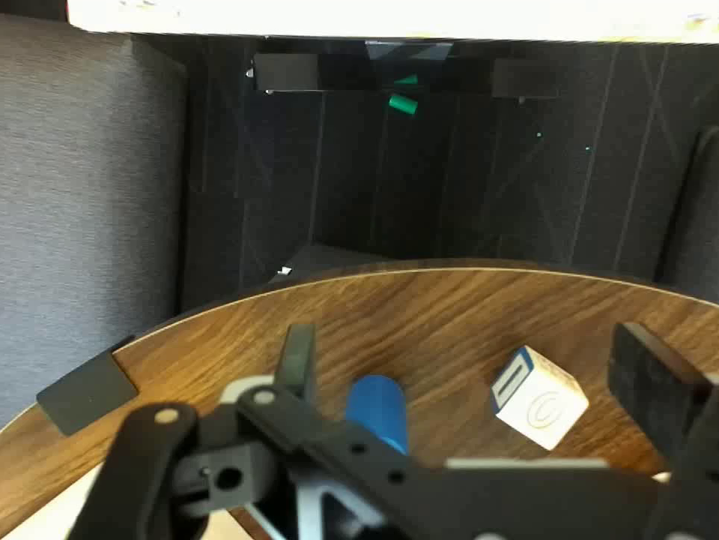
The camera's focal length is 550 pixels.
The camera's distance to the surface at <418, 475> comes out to 8.4 centimeters.
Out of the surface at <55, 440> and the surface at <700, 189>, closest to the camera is the surface at <55, 440>.
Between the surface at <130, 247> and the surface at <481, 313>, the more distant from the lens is the surface at <130, 247>.
